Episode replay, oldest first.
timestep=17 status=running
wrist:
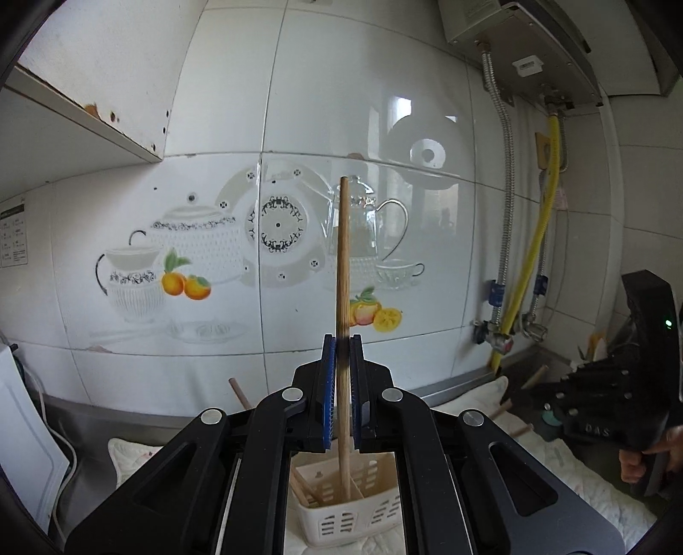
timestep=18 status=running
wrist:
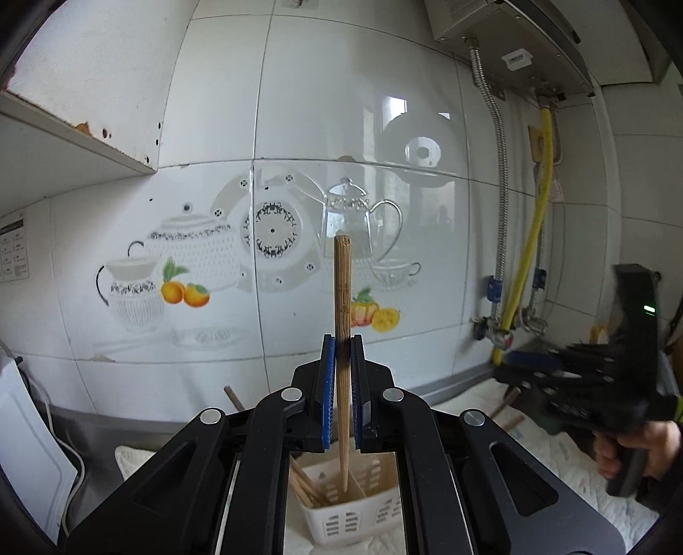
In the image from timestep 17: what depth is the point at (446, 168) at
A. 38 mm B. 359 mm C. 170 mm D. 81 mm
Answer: B.
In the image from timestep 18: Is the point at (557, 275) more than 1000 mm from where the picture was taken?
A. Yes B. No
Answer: B.
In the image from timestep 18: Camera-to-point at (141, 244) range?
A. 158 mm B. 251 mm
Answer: B.
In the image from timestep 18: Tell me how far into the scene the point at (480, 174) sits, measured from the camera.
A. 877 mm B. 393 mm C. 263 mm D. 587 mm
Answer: B.
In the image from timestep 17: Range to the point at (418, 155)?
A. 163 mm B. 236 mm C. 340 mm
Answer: C.
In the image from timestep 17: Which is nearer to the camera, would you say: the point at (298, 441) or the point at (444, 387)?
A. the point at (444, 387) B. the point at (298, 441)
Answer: B.
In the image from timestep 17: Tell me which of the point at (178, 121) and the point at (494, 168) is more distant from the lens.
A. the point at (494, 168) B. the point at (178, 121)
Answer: A.
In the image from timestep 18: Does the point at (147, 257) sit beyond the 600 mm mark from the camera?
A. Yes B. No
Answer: B.
